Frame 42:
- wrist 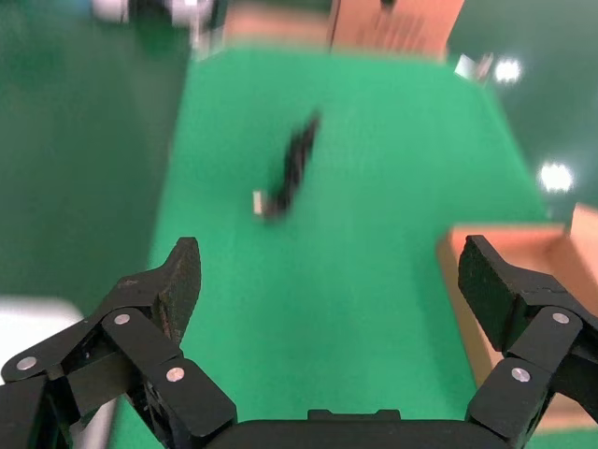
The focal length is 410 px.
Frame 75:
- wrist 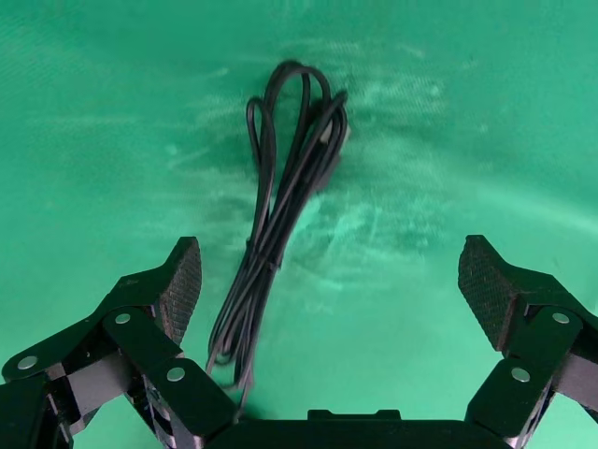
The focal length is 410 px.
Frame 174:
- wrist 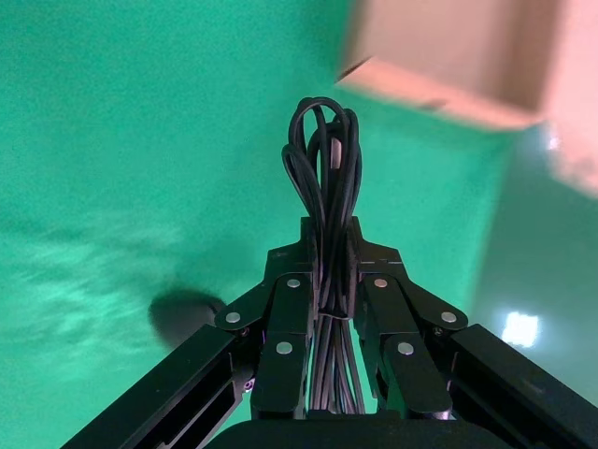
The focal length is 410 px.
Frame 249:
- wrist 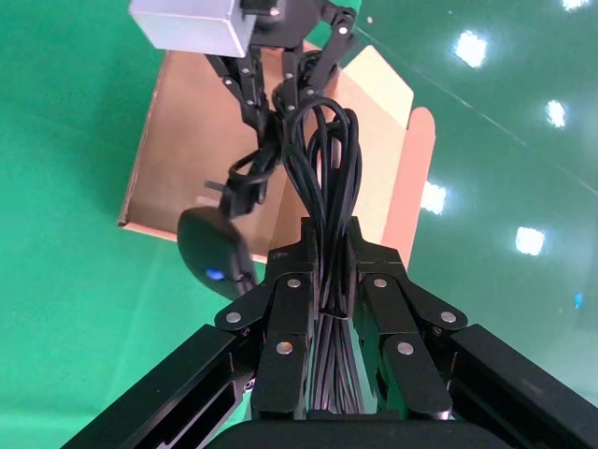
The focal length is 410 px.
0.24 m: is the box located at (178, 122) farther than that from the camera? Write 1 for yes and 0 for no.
1
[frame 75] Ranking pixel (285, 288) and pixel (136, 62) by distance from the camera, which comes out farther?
From the camera's viewpoint, the farther of pixel (285, 288) and pixel (136, 62) is pixel (285, 288).
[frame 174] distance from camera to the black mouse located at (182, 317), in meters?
The distance from the camera to the black mouse located at (182, 317) is 0.337 m.
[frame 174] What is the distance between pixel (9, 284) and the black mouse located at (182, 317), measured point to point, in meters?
Measured point to point, pixel (9, 284) and the black mouse located at (182, 317) are 0.127 m apart.
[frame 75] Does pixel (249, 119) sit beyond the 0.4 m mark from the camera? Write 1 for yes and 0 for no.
0
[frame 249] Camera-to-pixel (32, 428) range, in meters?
The range from the camera to pixel (32, 428) is 0.373 m.
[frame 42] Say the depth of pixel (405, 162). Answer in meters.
The range from the camera to pixel (405, 162) is 0.643 m.
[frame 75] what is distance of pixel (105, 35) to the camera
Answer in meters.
By my estimate, pixel (105, 35) is 0.159 m from the camera.
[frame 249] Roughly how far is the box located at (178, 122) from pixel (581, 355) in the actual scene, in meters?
The distance of the box located at (178, 122) from pixel (581, 355) is about 0.958 m.
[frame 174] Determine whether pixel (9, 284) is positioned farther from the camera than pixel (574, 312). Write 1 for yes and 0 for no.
0
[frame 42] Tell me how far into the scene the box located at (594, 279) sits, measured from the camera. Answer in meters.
The camera sees the box located at (594, 279) at a depth of 0.508 m.
